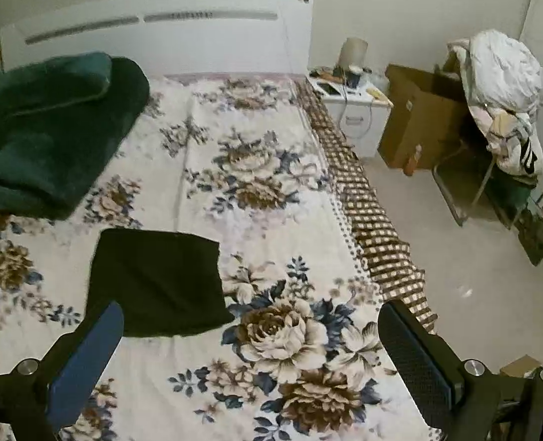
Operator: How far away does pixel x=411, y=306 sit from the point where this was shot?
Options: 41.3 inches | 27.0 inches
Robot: 27.0 inches
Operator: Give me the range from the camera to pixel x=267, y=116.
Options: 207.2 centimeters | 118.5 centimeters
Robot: 118.5 centimeters
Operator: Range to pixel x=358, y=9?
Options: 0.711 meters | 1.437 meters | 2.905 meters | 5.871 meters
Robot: 1.437 meters
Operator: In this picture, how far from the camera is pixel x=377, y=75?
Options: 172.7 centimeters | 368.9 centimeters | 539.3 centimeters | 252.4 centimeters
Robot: 172.7 centimeters
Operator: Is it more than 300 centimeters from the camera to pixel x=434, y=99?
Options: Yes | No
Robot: No
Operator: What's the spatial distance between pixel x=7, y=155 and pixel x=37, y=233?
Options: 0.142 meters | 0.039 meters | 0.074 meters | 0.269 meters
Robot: 0.269 meters
